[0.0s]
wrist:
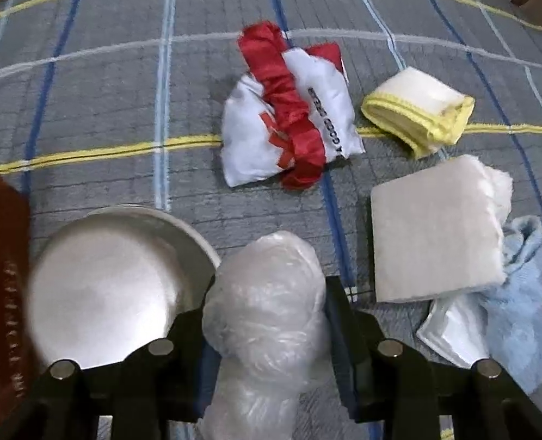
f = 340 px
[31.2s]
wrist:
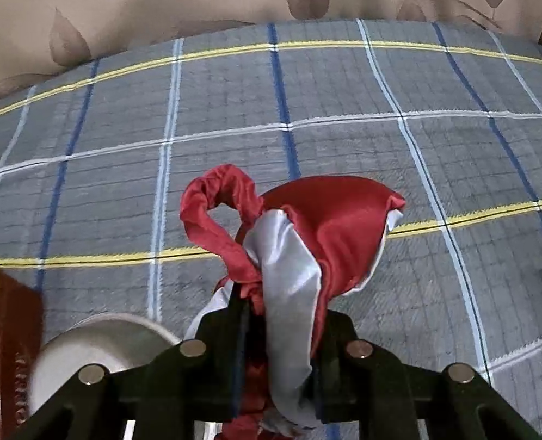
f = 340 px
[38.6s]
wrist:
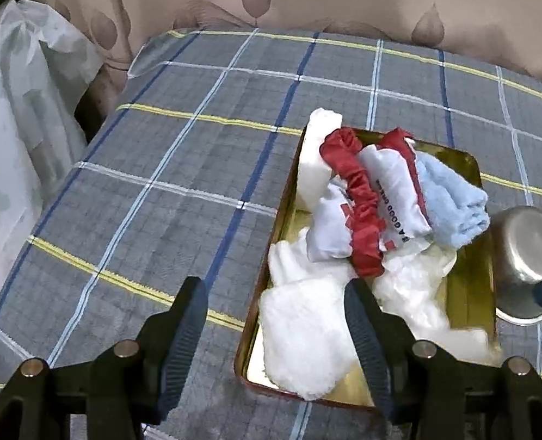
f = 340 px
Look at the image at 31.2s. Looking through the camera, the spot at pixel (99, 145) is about 28 centimetres away.
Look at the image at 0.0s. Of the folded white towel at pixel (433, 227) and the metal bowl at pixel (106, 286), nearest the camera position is the metal bowl.
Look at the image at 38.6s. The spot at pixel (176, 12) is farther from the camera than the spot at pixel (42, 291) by 24 centimetres.
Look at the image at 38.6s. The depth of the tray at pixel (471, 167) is 28 centimetres.
